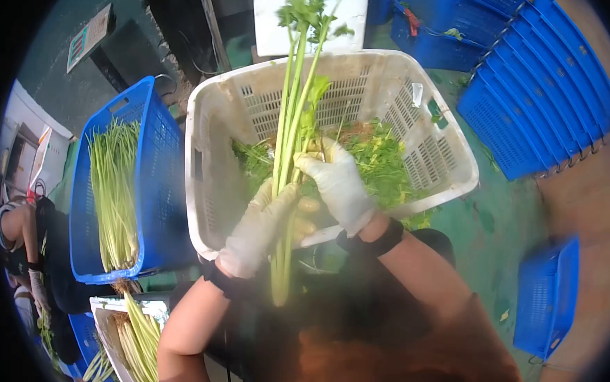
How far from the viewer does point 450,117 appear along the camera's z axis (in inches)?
17.78

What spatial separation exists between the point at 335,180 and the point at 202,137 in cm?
42.0

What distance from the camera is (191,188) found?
1.334ft

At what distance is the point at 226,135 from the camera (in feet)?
2.31

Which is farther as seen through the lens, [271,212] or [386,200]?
[386,200]

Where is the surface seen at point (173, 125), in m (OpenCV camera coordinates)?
(-0.503, -0.244, 0.673)

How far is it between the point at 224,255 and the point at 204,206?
23.8cm

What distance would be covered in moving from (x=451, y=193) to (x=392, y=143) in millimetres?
408

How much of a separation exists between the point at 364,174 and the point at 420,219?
0.29 m

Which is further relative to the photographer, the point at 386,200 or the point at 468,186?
the point at 386,200

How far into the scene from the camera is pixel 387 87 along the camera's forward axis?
2.161 ft

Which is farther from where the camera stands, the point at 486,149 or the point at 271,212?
the point at 486,149

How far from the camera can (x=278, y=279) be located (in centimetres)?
31.3

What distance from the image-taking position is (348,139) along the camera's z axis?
2.605ft

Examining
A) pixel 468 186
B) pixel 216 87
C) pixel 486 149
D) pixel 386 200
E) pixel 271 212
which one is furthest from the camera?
pixel 486 149

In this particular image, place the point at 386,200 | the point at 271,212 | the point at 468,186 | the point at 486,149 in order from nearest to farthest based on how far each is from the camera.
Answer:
the point at 271,212 < the point at 468,186 < the point at 386,200 < the point at 486,149

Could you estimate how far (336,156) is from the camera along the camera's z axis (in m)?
0.27

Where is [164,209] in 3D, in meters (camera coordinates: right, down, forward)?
(-0.411, 0.052, 0.524)

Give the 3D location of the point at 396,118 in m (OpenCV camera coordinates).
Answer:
(0.337, -0.273, 0.712)

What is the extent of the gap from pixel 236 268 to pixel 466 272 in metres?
0.83

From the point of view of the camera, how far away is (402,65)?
54.4 cm

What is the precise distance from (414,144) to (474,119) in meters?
0.57

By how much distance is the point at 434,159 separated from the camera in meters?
0.56
